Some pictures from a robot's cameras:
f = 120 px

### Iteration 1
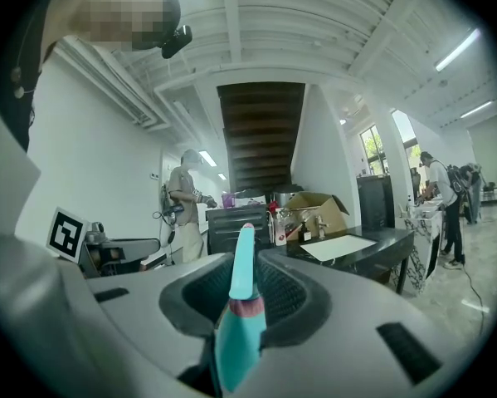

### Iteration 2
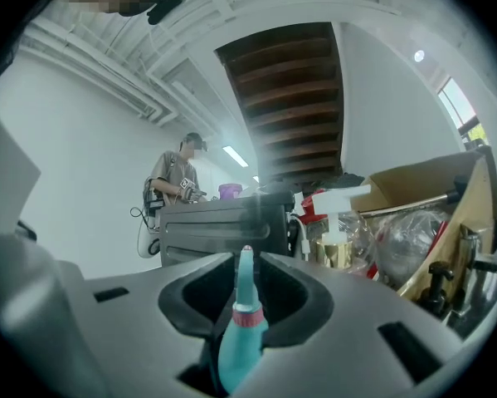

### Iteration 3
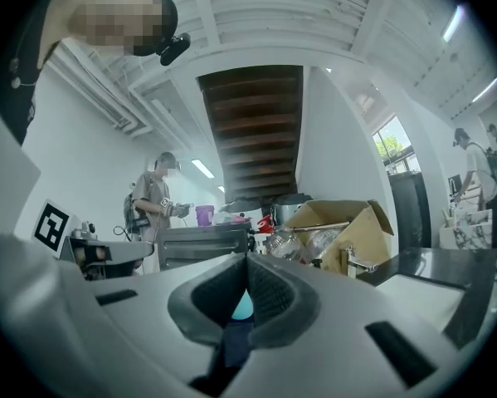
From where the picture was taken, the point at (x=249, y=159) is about 1.88 metres away.
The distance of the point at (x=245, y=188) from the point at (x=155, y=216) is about 1.62 metres.
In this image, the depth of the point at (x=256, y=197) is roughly 2.41 metres.
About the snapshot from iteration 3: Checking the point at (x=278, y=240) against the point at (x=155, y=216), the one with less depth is the point at (x=278, y=240).
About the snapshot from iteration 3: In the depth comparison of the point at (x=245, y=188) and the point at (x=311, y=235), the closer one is the point at (x=311, y=235).
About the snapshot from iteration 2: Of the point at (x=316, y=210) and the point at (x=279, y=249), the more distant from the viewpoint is the point at (x=279, y=249).
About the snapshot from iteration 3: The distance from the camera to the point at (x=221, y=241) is 0.56 metres.
